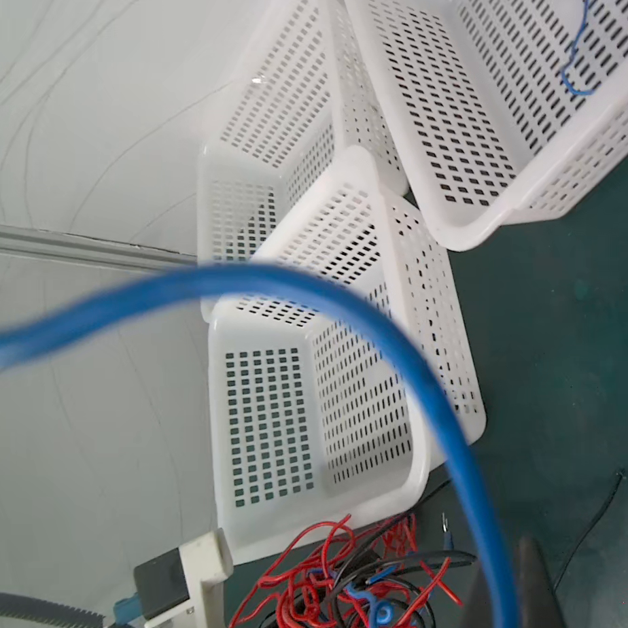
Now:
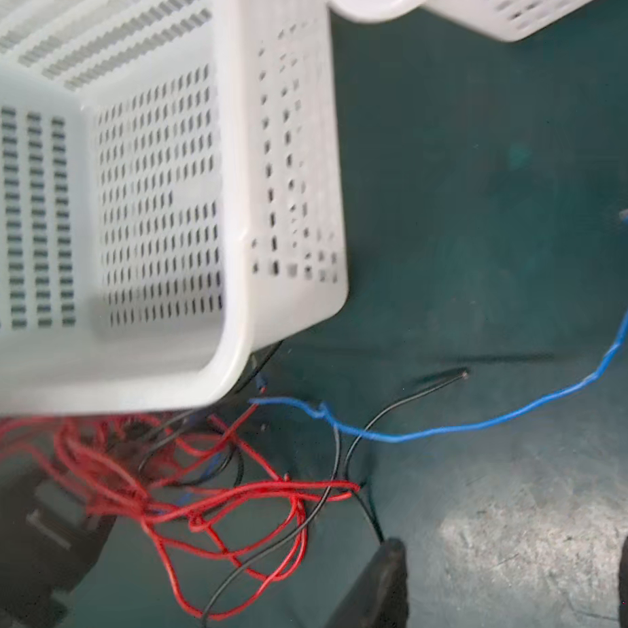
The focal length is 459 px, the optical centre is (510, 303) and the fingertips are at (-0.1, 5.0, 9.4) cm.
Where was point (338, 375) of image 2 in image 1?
[492, 481]
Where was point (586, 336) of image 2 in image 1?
out of view
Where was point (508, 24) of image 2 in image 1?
[552, 211]
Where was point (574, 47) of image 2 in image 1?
[602, 208]
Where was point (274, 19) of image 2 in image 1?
[413, 245]
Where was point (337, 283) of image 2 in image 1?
[477, 413]
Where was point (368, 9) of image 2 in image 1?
[462, 245]
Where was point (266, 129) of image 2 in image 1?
[417, 318]
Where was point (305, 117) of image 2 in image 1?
[439, 305]
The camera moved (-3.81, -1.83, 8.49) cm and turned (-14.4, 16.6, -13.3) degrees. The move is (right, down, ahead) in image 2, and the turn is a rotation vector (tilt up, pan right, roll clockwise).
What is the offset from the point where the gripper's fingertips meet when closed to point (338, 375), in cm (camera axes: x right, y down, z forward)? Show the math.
In image 1: (492, 481)
Lens distortion: small, but non-square pixels can throw off triangulation
Estimated depth ≈ 29.5 cm
Right of the camera ≈ -11.1 cm
Down from the camera ≈ 4.4 cm
From the fingertips = (right, down, depth) - fingertips = (-11.1, 4.4, 29.5) - (-0.1, 5.0, 9.4) = (-11.0, -0.6, 20.1) cm
Between the fingers? no
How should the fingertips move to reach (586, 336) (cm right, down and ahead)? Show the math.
In image 1: out of view, so can't triangulate
Estimated depth ≈ 23.4 cm
Right of the camera ≈ 3.8 cm
Down from the camera ≈ 1.5 cm
From the fingertips = (right, down, depth) - fingertips = (3.8, 1.5, 23.4) - (-0.1, 5.0, 9.4) = (3.9, -3.5, 14.0) cm
Between the fingers? no
